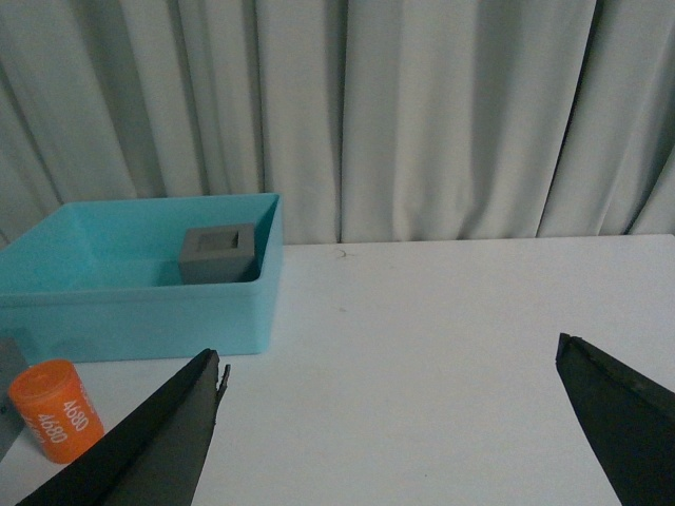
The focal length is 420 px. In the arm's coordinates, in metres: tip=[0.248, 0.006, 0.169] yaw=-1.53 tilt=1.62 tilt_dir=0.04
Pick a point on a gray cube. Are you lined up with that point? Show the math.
Gray cube: at (216, 253)
Where the gripper would land, going straight down: below the image
Gap right in the image ≈ -0.158 m
Gap up in the image ≈ 0.369 m
Image right, in the arm's axes = (cos(yaw), sin(yaw)) = (cos(-1.53), sin(-1.53)) = (0.041, -0.999)
Image up, in the arm's axes = (-sin(yaw), cos(yaw)) = (0.999, 0.041)
Move = gap right × image right + gap up × image up = -0.158 × (0.041, -0.999) + 0.369 × (0.999, 0.041) = (0.362, 0.173) m
Target = tip + move = (0.248, 0.006) + (0.362, 0.173) = (0.610, 0.179) m
Length of the move = √(0.362² + 0.173²) = 0.401 m
Lined up (within 0.02 m)? 0.401 ≥ 0.02, so no
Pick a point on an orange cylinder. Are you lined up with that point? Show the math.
Orange cylinder: at (47, 394)
Where the gripper would land, going straight down: below the image
Gap right in the image ≈ -0.243 m
Gap up in the image ≈ 0.162 m
Image right, in the arm's axes = (cos(yaw), sin(yaw)) = (cos(-1.53), sin(-1.53)) = (0.041, -0.999)
Image up, in the arm's axes = (-sin(yaw), cos(yaw)) = (0.999, 0.041)
Move = gap right × image right + gap up × image up = -0.243 × (0.041, -0.999) + 0.162 × (0.999, 0.041) = (0.152, 0.249) m
Target = tip + move = (0.248, 0.006) + (0.152, 0.249) = (0.400, 0.255) m
Length of the move = √(0.152² + 0.249²) = 0.292 m
Lined up (within 0.02 m)? 0.292 ≥ 0.02, so no
